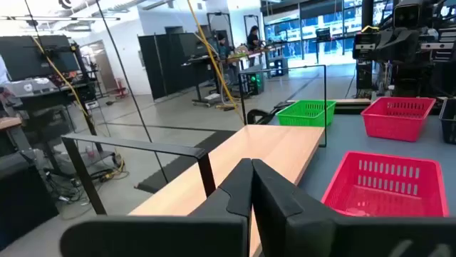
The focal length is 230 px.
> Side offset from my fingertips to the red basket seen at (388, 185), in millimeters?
right: 232 mm
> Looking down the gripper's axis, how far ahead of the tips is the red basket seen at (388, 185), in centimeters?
20.4 cm
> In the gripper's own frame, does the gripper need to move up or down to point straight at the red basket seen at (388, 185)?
down
